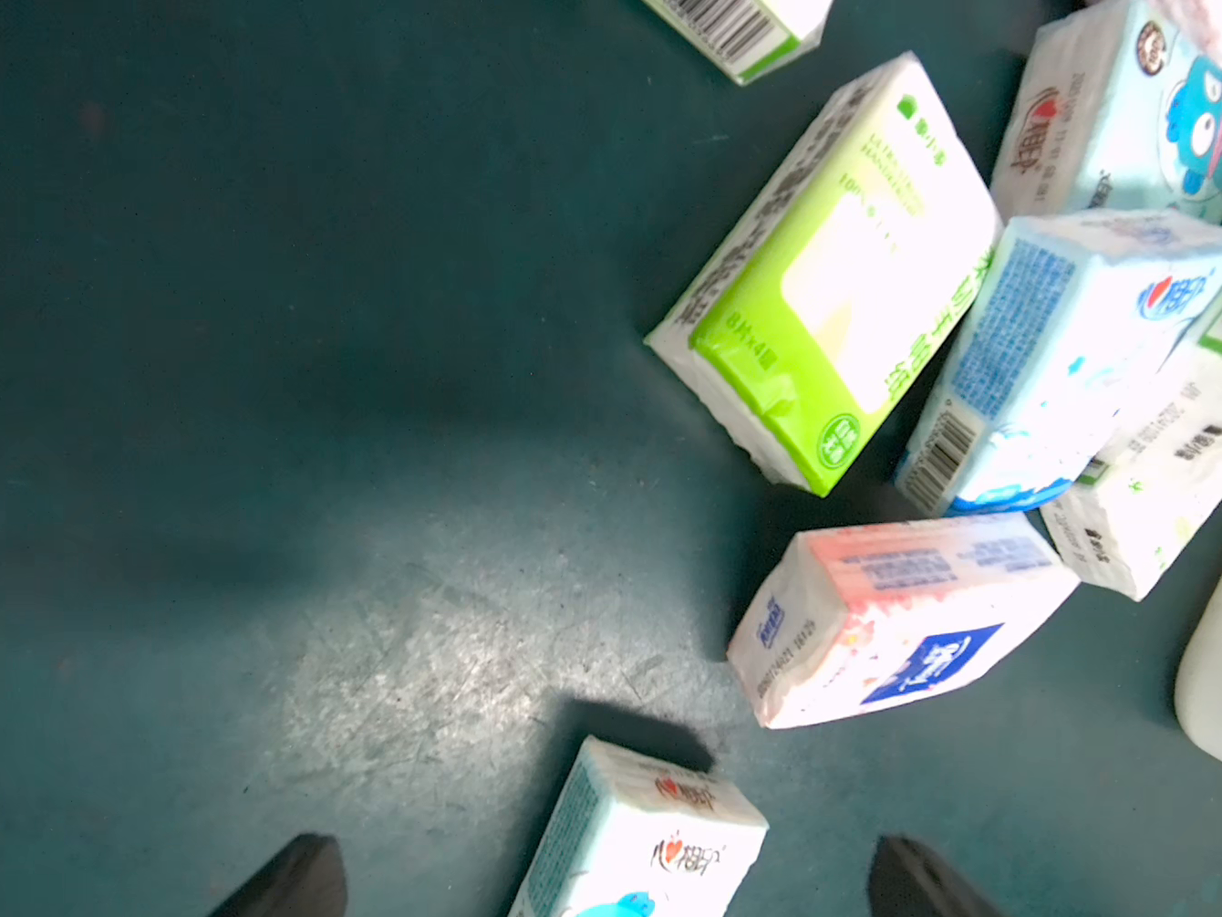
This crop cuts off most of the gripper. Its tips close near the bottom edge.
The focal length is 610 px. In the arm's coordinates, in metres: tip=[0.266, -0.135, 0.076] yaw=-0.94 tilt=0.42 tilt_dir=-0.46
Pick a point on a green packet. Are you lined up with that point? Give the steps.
Green packet: pixel (803, 330)
Spot straight below the gripper: (514, 676)
Error right in the picture ≈ 0.057 m
Error up in the picture ≈ 0.078 m
Picture right, in the arm's axes = (cos(yaw), sin(yaw)) = (cos(-0.94), sin(-0.94)) = (0.590, -0.808)
Picture up, in the arm's axes = (-sin(yaw), cos(yaw)) = (0.808, 0.590)
Move = error right × picture right + error up × picture up = 0.057 × (0.590, -0.808) + 0.078 × (0.808, 0.590) = (0.097, 0.000) m
Goal = tip + move = (0.266, -0.135) + (0.097, 0.000) = (0.363, -0.135) m
Distance to move = √(0.097² + 0.000²) = 0.097 m
Lined up (within 0.02 m)? 0.097 ≥ 0.02, so no
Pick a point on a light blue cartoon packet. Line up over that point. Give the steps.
Light blue cartoon packet: pixel (646, 855)
Spot straight below the gripper: (514, 676)
Error right in the picture ≈ 0.024 m
Error up in the picture ≈ -0.038 m
Picture right, in the arm's axes = (cos(yaw), sin(yaw)) = (cos(-0.94), sin(-0.94)) = (0.590, -0.808)
Picture up, in the arm's axes = (-sin(yaw), cos(yaw)) = (0.808, 0.590)
Move = error right × picture right + error up × picture up = 0.024 × (0.590, -0.808) + (-0.038) × (0.808, 0.590) = (-0.017, -0.042) m
Goal = tip + move = (0.266, -0.135) + (-0.017, -0.042) = (0.249, -0.177) m
Distance to move = √((-0.017)² + (-0.042)²) = 0.045 m
Already lined up (within 0.02 m)? 0.045 ≥ 0.02, so no
